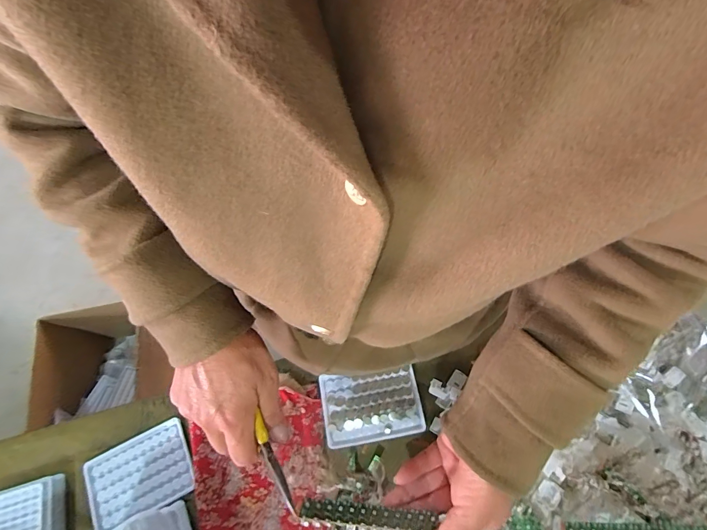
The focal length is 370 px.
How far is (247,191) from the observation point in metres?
0.179

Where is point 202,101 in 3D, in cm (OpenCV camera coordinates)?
(-6.5, -7.0, 15.8)

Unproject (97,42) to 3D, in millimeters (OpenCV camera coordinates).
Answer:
(-97, -84, 138)

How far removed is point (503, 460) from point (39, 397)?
3.769 feet

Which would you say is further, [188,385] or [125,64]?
[188,385]

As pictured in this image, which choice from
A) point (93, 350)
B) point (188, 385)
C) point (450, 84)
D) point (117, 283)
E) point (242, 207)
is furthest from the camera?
point (93, 350)

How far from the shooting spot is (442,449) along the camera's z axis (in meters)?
0.335

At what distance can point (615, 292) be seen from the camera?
0.254 meters

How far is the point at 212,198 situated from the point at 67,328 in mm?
1204

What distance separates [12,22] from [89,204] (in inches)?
6.10

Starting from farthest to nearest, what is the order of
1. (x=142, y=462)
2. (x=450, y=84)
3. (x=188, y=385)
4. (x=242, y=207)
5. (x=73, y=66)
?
(x=142, y=462) > (x=188, y=385) > (x=242, y=207) > (x=73, y=66) > (x=450, y=84)

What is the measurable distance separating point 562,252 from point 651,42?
0.274 ft

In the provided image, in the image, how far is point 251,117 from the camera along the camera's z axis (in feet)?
0.521

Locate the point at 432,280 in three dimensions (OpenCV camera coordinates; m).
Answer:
(0.043, 0.008, 0.199)

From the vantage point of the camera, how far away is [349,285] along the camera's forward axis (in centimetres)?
20.3

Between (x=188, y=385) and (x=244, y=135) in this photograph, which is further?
(x=188, y=385)

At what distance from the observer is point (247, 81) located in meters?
0.103

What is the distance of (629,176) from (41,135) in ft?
1.133

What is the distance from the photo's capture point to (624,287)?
25.4 cm

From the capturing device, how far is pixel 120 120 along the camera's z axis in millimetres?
156

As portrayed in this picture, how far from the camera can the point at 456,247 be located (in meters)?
0.188

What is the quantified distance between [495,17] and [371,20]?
37 mm

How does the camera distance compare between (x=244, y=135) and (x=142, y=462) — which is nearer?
(x=244, y=135)
